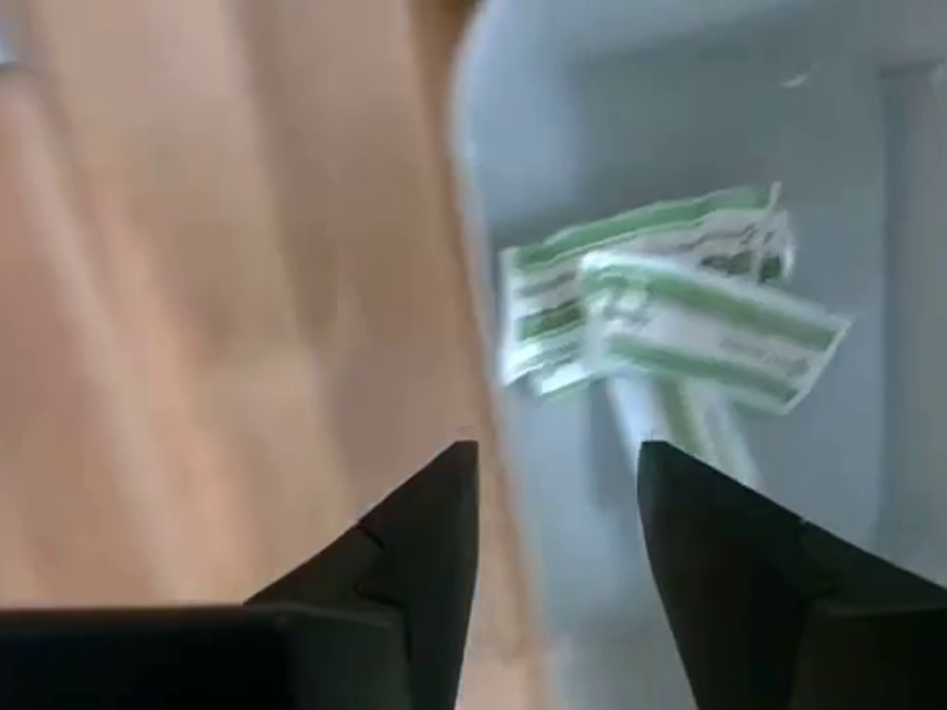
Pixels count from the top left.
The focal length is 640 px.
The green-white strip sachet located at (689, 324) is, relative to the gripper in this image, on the right.
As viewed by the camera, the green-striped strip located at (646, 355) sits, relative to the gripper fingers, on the right.
